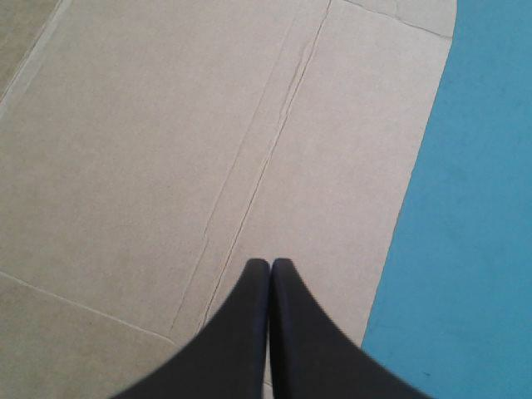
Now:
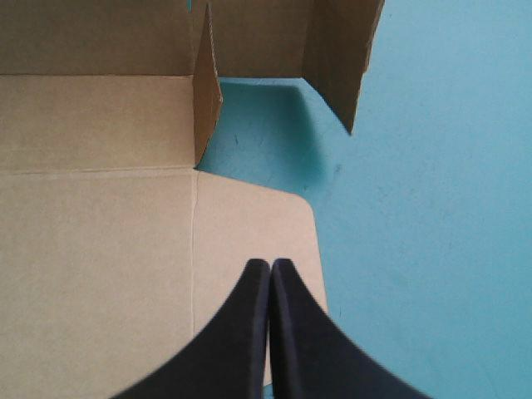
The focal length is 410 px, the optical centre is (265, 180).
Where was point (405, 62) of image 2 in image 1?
out of view
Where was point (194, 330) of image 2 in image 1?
[234, 216]
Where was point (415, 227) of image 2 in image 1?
[480, 118]
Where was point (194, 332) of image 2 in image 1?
[234, 217]
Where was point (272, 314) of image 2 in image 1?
on the gripper
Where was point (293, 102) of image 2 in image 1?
out of view
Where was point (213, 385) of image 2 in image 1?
on the gripper
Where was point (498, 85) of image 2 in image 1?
out of view
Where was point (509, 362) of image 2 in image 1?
out of view
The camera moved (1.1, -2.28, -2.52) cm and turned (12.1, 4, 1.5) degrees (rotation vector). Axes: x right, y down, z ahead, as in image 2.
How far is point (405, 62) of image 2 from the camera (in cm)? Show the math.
Match in image 1: out of view, so can't triangulate
Estimated depth: about 43.1 cm
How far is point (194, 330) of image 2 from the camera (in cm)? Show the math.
Match in image 1: (234, 216)
Lens distortion: small
Corrected for the turn = (234, 216) rotated by (-12.1, -4, -1.5) degrees = (205, 308)
Disparity in y = 308 - 330 = -22 px
Pixels from centre = 308 - 180 = 128 px
Depth = (focal length * move down - pixels from centre * move ahead) / disparity = (410 * (-2.28) - 128 * (-2.52)) / (-22) = (-934.8 - (-322.56)) / (-22) = -612.24 / (-22) = 27.8 cm
